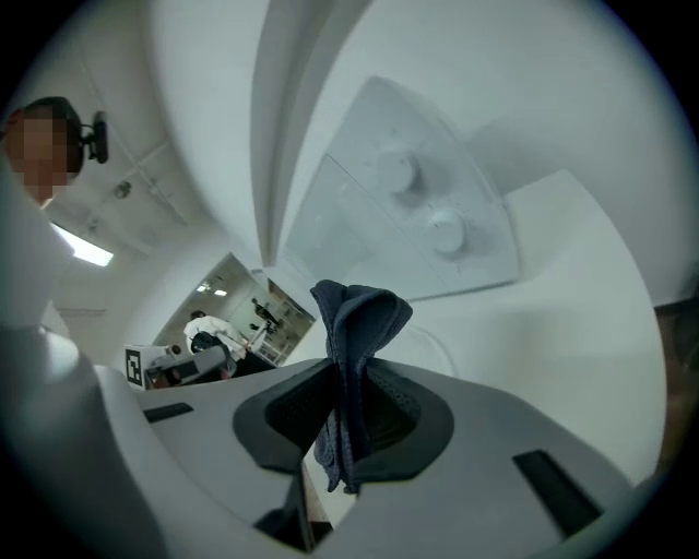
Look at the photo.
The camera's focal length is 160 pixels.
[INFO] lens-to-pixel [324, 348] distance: 456 millimeters.
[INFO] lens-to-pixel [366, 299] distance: 101 millimeters.
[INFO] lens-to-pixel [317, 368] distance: 86 millimeters.
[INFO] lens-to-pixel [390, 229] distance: 199 millimeters.
